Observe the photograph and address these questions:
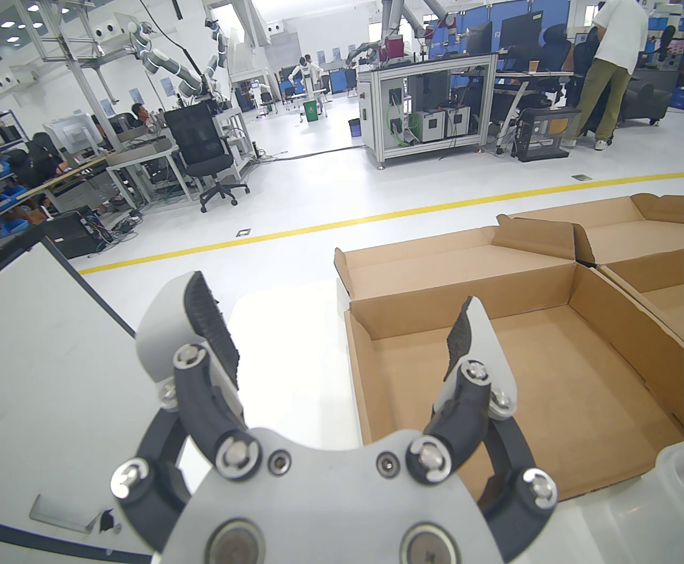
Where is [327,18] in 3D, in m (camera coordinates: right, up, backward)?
(-0.111, 5.360, -4.799)

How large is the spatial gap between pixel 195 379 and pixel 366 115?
353.1cm

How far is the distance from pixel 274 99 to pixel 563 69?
18.951ft

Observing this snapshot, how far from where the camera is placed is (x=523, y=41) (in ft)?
7.34

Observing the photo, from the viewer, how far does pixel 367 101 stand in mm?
2783

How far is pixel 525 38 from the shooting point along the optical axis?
2213 millimetres

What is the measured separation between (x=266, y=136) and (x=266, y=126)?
741mm

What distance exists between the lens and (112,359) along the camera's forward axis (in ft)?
1.58

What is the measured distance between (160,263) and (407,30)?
411.9 centimetres

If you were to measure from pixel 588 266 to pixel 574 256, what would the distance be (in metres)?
0.02

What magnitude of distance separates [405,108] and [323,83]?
3.96 meters

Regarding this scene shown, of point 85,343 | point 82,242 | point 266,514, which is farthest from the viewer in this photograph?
point 82,242

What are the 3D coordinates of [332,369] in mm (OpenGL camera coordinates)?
(-1, -116, -353)

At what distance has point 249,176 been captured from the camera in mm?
3669

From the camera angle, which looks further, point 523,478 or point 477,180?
point 477,180

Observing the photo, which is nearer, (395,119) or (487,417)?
(487,417)

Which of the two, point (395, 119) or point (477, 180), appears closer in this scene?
point (477, 180)

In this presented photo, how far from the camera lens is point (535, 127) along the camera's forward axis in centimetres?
244.2

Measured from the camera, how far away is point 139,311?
1.79 m

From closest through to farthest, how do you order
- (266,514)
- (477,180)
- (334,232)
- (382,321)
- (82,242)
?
(266,514), (382,321), (334,232), (477,180), (82,242)

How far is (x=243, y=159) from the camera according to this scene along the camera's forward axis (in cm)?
375.1

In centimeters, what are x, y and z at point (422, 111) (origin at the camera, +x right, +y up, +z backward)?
(103.1, 199.9, -286.0)

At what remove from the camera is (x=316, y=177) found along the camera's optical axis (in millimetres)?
3144
